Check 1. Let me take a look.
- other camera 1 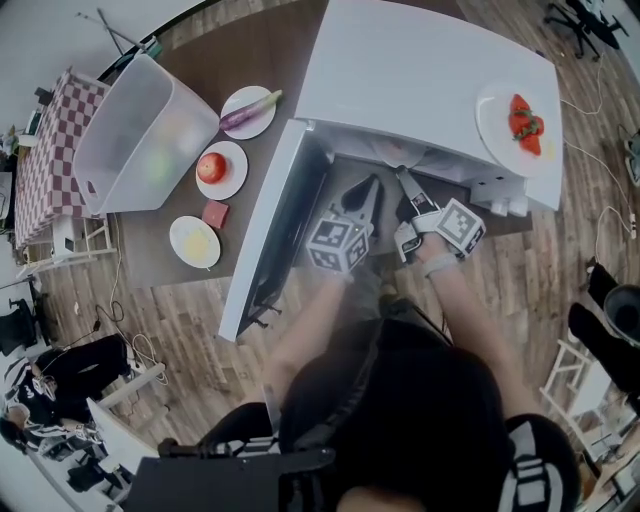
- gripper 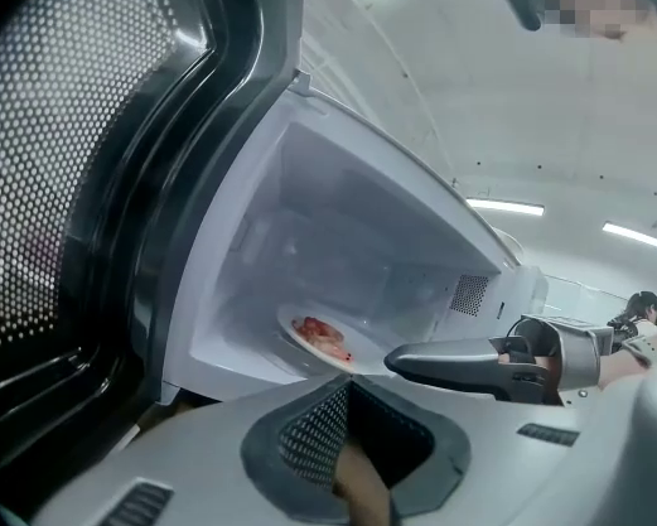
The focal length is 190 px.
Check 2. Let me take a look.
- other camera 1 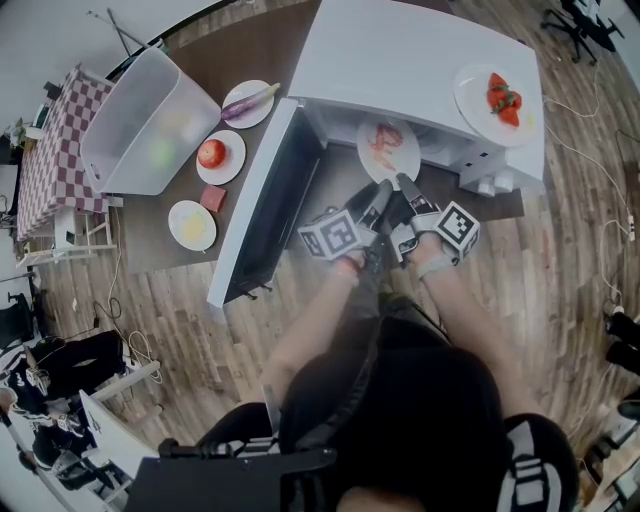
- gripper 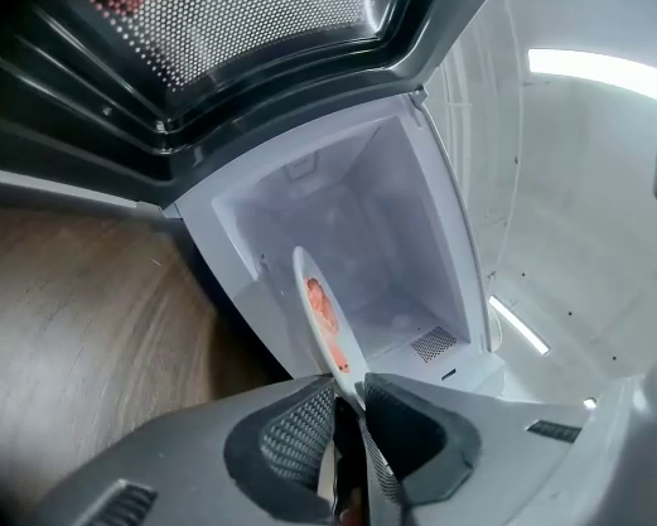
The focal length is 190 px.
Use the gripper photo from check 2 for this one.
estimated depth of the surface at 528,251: 1965 millimeters
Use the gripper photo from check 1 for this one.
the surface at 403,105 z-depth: 2058 millimeters
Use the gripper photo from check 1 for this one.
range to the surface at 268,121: 106 millimeters
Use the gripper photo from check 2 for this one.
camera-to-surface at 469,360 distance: 194 millimeters
